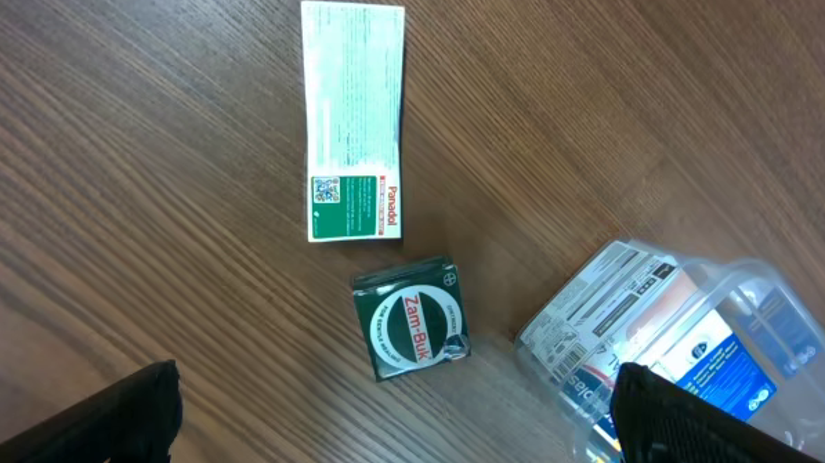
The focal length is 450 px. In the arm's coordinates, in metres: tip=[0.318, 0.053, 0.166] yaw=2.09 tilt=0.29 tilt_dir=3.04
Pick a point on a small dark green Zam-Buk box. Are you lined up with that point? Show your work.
Small dark green Zam-Buk box: at (408, 300)
Spot straight below the gripper: (349, 225)
Gap right in the image ≈ 0.032 m
Gap up in the image ≈ -0.044 m
Image right, in the arm's axes = (cos(yaw), sin(yaw)) = (cos(2.09), sin(2.09)) = (-0.496, 0.868)
Image up, in the arm's axes = (-sin(yaw), cos(yaw)) = (-0.868, -0.496)
Move = gap right · image right + gap up · image up = 0.032 · (-0.496, 0.868) + (-0.044) · (-0.868, -0.496) = (0.022, 0.050) m
Target = tip + move = (0.318, 0.053) + (0.022, 0.050) = (0.340, 0.103) m
Length of the move = √(0.022² + 0.050²) = 0.055 m
Lined up (within 0.02 m)? 0.055 ≥ 0.02, so no
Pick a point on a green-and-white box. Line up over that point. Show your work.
Green-and-white box: at (353, 32)
Spot straight below the gripper: (349, 225)
Gap right in the image ≈ 0.002 m
Gap up in the image ≈ 0.098 m
Image right, in the arm's axes = (cos(yaw), sin(yaw)) = (cos(2.09), sin(2.09)) = (-0.496, 0.868)
Image up, in the arm's axes = (-sin(yaw), cos(yaw)) = (-0.868, -0.496)
Move = gap right · image right + gap up · image up = 0.002 · (-0.496, 0.868) + 0.098 · (-0.868, -0.496) = (-0.086, -0.047) m
Target = tip + move = (0.318, 0.053) + (-0.086, -0.047) = (0.232, 0.006) m
Length of the move = √((-0.086)² + (-0.047)²) = 0.098 m
Lined up to begin with (within 0.02 m)? 0.098 ≥ 0.02, so no
